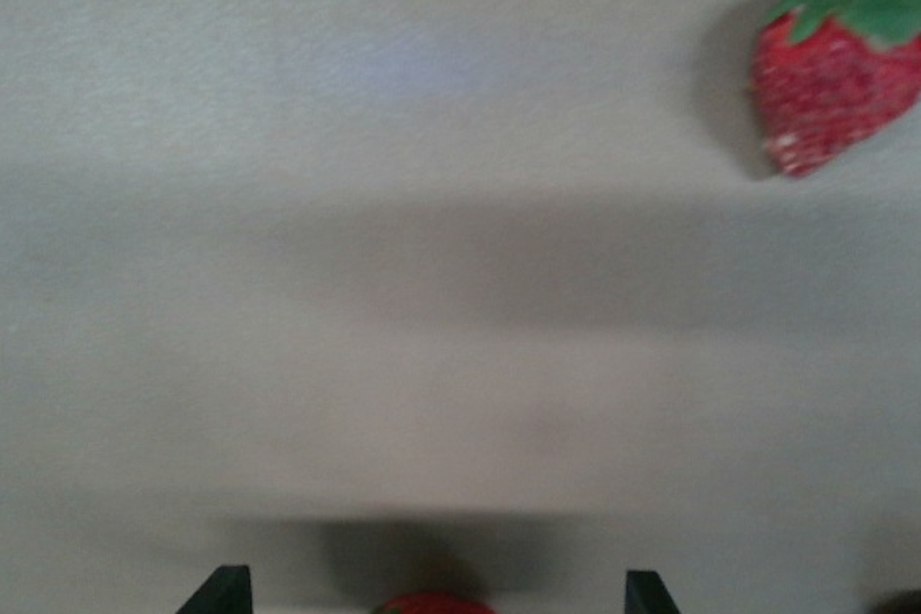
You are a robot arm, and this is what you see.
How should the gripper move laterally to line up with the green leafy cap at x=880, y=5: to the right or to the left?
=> Right
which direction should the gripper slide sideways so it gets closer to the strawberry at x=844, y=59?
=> Right
